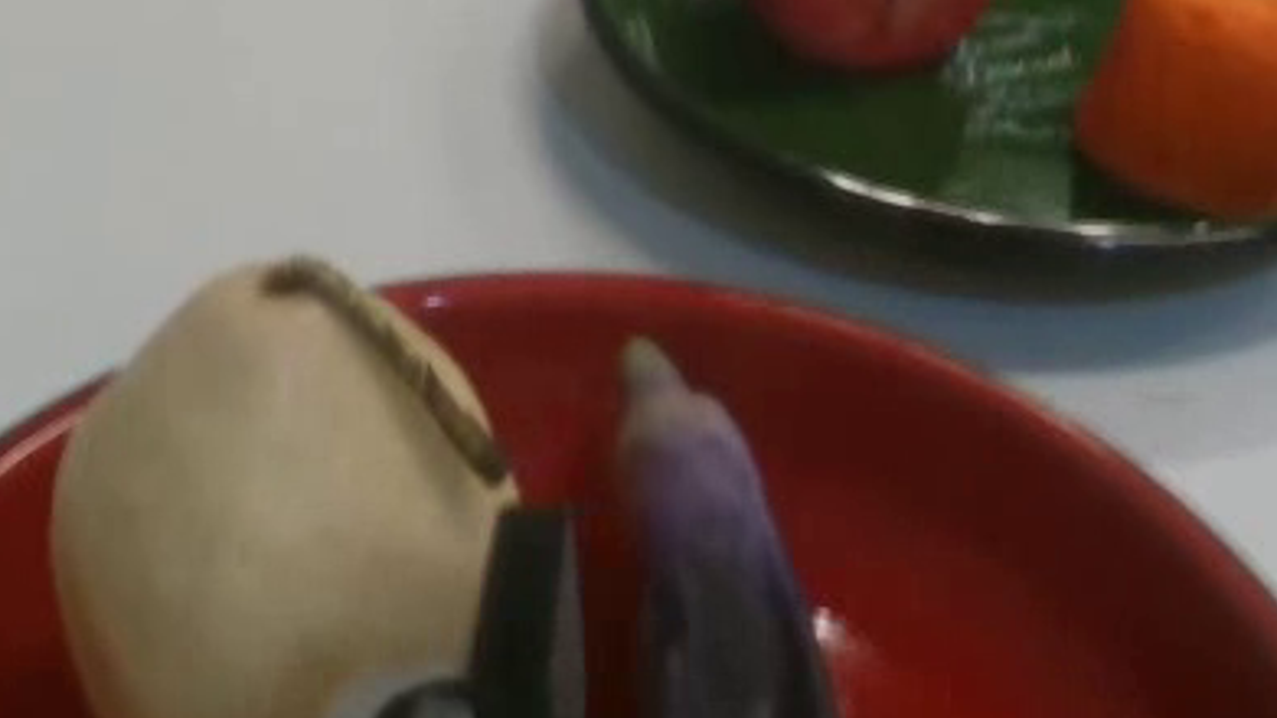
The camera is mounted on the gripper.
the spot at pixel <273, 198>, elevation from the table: 0.000 m
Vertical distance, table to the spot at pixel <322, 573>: 0.067 m
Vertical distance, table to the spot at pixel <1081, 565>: 0.022 m
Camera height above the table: 0.269 m
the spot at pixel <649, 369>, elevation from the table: 0.033 m
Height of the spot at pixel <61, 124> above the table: 0.000 m
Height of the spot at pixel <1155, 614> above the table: 0.024 m
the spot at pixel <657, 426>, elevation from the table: 0.036 m
